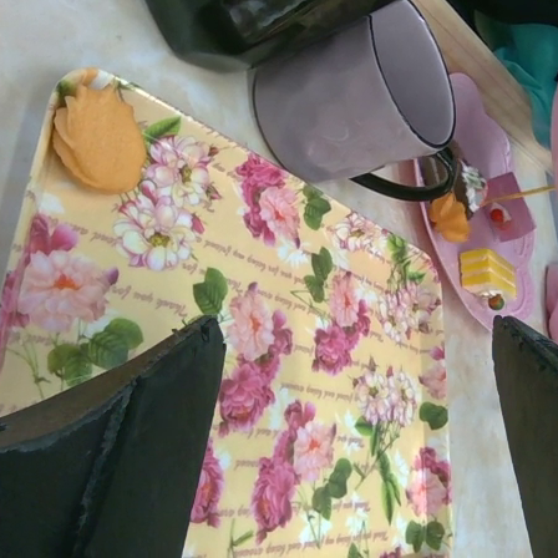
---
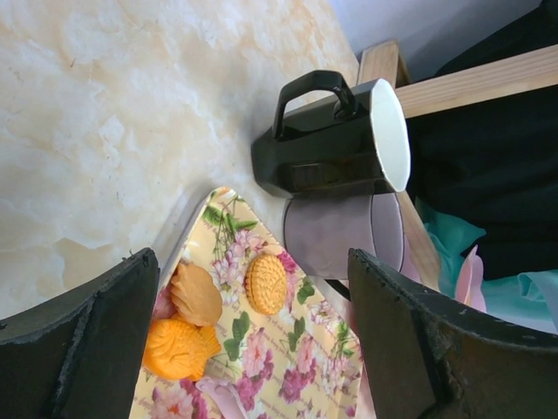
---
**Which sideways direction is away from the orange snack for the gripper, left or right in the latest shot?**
right

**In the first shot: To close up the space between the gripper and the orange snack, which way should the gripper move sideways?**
left

